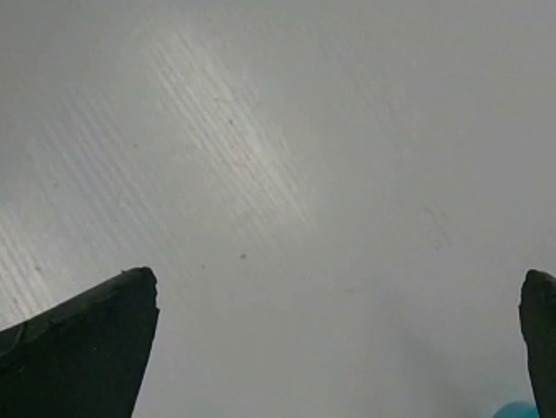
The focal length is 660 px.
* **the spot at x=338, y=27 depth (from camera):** 397 millimetres.
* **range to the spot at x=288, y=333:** 367 millimetres.
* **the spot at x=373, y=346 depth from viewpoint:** 365 millimetres.
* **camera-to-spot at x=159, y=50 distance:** 394 millimetres.
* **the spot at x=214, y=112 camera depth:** 388 millimetres.
